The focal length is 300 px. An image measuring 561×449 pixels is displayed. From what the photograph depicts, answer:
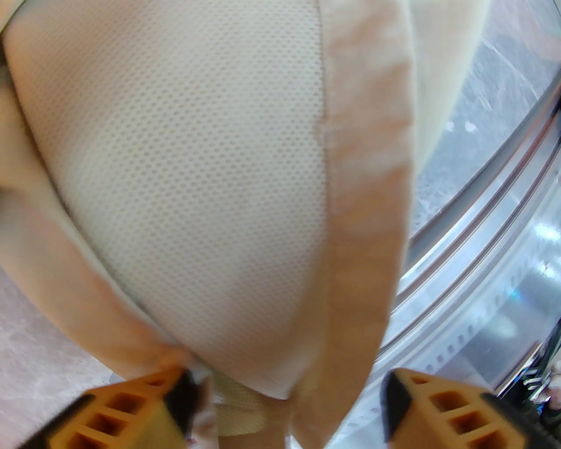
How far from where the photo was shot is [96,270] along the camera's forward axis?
7.4 cm

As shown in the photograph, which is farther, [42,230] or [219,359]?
[219,359]

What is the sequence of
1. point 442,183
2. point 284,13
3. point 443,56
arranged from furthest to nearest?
point 442,183 → point 443,56 → point 284,13

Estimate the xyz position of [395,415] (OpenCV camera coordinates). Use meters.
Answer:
(0.036, 0.056, 0.072)

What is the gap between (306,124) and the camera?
77 mm

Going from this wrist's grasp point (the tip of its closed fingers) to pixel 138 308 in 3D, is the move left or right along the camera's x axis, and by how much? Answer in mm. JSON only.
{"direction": "left", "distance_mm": 39}

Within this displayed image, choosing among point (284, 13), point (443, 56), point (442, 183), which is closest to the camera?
point (284, 13)

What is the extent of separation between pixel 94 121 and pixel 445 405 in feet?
0.42

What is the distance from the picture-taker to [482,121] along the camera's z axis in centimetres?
10.1

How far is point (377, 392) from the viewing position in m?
0.15

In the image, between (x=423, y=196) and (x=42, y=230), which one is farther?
(x=423, y=196)

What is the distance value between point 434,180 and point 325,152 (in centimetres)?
5.6

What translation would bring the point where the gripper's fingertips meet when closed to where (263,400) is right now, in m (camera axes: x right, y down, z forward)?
(-0.002, 0.026, 0.018)

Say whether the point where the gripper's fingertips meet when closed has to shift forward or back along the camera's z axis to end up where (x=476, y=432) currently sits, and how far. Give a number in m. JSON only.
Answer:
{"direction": "back", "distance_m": 0.049}

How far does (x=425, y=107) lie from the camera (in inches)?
3.58

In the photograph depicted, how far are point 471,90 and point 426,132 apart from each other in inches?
1.42

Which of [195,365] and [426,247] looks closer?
[195,365]

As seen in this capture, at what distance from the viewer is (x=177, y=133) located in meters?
0.07

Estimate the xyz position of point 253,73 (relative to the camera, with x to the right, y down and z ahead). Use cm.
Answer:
(-0.7, -4.1, 6.7)

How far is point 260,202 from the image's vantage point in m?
0.08

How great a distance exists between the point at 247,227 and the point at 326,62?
52mm

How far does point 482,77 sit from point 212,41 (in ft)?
0.38

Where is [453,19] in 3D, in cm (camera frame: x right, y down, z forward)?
(7.1, -8.7, 7.5)

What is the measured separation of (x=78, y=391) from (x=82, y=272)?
100mm

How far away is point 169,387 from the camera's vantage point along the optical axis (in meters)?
0.07

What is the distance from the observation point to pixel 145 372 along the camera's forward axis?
91 mm

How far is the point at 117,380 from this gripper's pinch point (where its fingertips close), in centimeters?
8.2
